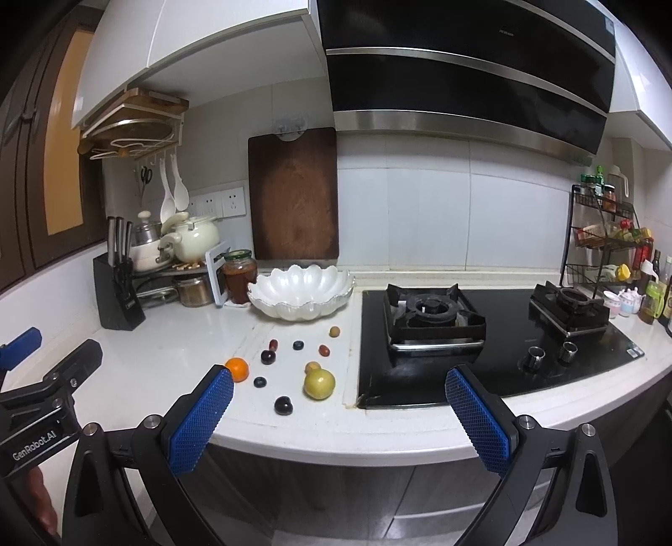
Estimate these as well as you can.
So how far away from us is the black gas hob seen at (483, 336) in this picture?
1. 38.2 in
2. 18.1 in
2
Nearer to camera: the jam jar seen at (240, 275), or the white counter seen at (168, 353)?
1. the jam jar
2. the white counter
2
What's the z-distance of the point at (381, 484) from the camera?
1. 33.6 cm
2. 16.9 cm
1
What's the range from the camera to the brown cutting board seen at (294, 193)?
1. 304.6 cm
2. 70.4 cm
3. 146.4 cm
2
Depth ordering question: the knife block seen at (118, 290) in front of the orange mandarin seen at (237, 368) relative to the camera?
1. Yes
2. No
2
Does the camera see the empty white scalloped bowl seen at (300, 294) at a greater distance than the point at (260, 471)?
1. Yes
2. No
1
